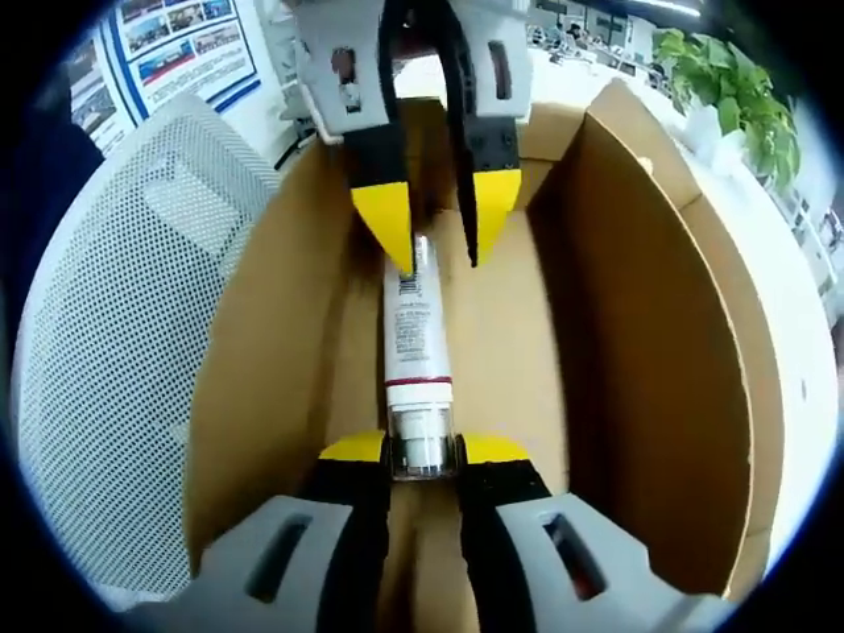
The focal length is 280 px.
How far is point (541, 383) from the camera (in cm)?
12.9
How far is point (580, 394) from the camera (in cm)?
12.3
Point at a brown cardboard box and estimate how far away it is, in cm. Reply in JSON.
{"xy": [596, 350], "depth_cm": 12.8}
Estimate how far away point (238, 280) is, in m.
0.070
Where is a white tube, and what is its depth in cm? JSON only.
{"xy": [417, 372], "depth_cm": 11.4}
